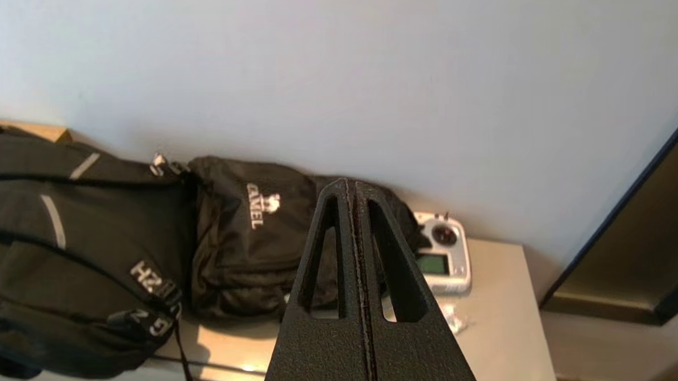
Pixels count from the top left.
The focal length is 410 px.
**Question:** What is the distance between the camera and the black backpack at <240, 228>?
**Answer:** I'd say 0.640 m.

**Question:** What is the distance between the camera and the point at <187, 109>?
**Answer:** I'd say 0.691 m.

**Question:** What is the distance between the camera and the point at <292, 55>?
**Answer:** I'd say 0.612 m.

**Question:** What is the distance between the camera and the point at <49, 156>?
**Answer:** I'd say 0.548 m.

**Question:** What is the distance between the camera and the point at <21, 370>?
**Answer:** I'd say 0.526 m.

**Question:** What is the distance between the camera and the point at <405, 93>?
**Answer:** I'd say 0.640 m.

